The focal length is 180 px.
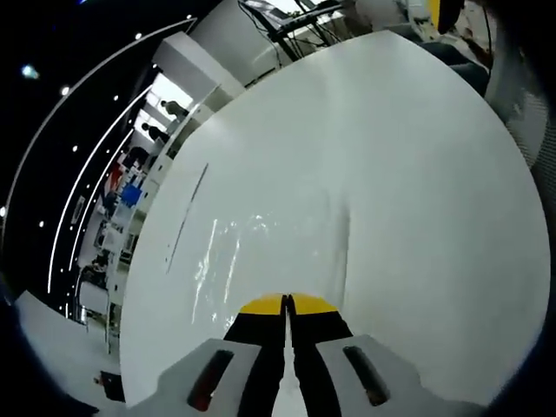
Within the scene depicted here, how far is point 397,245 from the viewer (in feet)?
0.400

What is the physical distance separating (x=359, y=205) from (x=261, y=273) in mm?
122

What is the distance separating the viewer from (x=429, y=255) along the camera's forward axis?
10.2 centimetres

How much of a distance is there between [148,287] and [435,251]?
0.612 metres

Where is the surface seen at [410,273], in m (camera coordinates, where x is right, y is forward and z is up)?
(0.094, 0.106, -0.047)

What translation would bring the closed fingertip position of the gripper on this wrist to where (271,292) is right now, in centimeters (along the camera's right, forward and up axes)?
(-0.9, 4.6, -3.2)

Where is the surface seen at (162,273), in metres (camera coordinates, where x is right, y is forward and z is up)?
(-0.286, 0.350, -0.152)

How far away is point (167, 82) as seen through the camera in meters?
3.400

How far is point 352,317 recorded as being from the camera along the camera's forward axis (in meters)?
0.117

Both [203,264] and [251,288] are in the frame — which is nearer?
[251,288]

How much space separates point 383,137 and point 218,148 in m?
0.420

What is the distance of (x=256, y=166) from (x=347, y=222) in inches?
7.38

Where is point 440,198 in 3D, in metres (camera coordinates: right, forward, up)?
(0.131, 0.111, 0.009)

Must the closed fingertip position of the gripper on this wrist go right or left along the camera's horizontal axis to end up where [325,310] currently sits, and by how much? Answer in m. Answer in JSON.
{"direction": "right", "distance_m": 0.024}

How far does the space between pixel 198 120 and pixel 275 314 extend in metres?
3.110

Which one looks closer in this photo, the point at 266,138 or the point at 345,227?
the point at 345,227

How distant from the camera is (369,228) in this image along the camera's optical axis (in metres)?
0.143

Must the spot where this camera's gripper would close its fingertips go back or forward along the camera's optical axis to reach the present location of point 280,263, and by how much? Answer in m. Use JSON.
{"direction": "forward", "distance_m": 0.057}

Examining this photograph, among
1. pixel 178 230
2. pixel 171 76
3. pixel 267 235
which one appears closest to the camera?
pixel 267 235

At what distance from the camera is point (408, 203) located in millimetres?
129

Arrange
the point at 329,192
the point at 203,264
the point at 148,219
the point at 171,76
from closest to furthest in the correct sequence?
the point at 329,192, the point at 203,264, the point at 148,219, the point at 171,76

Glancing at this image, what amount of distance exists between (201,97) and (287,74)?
423.4 centimetres

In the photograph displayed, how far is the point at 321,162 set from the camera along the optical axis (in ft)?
0.694

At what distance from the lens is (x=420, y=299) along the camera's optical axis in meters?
0.092

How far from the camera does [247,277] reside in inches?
7.78

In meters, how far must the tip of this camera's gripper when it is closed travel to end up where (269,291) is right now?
0.058

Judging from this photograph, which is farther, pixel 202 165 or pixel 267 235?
pixel 202 165
